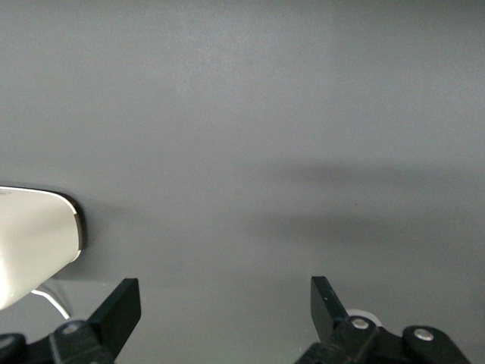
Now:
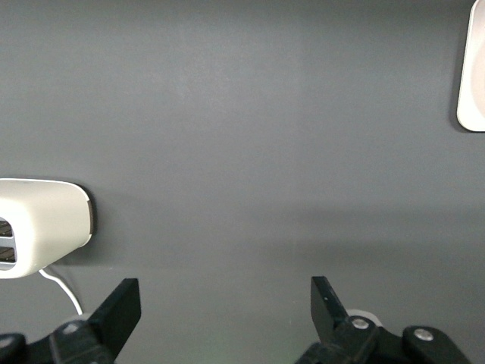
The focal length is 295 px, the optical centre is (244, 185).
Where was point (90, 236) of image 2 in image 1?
[79, 251]
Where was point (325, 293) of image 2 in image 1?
on the gripper
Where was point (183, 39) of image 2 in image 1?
[185, 25]
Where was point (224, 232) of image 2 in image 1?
[230, 253]
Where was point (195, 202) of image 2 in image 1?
[197, 219]
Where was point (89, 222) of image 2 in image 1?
[78, 237]
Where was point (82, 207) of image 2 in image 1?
[68, 221]
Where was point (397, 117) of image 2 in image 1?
[445, 130]
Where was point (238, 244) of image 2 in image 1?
[245, 267]
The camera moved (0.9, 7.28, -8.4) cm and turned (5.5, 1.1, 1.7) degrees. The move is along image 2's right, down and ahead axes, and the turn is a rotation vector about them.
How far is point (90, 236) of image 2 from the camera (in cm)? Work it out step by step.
Match in image 1: (79, 251)
Lens distortion: small
Without the rotation = (79, 251) rotated by (-5.5, -1.1, -1.7) degrees = (69, 288)
Parallax in y = 288 - 236 = 52 px
Pixels from centre = 288 - 185 = 103 px
Depth = (focal length * move down - pixels from centre * move ahead) / parallax = (295 * 7.28 - 103 * (-8.4)) / 52 = (2147.6 - (-865.2)) / 52 = 3012.8 / 52 = 57.9 cm
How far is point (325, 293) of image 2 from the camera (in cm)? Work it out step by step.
Match in image 1: it moves with the camera, so can't triangulate
Estimated depth ≈ 12.8 cm
